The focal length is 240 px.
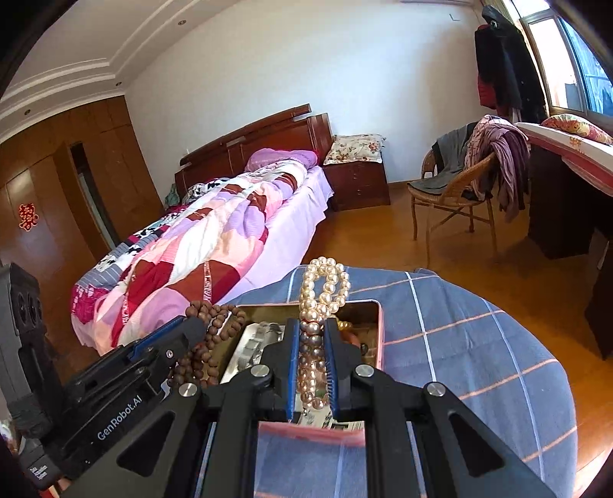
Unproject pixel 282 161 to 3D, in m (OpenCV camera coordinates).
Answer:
(-0.208, -0.812, 1.737)

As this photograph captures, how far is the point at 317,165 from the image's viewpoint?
1950 millimetres

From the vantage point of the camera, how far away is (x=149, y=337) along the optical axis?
0.132 meters

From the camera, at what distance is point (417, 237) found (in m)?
1.429

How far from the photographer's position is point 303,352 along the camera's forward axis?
0.373 ft

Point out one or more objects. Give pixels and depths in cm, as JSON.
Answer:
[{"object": "tin", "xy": [377, 306], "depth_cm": 24.1}, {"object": "bed", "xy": [215, 229], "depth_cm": 87.1}]

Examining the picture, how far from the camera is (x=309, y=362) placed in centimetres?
11.2

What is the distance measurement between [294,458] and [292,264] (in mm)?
1045

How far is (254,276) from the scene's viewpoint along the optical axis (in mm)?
871

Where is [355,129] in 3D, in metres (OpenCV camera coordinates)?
(0.441, -1.279, 1.947)

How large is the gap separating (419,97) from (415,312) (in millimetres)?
2259

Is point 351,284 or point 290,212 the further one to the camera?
point 290,212

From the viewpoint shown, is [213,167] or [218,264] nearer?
[218,264]

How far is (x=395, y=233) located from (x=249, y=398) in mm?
1641

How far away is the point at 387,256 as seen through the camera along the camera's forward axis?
1382mm

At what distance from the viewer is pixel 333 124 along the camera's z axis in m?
1.971

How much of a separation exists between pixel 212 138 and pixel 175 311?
8.253ft
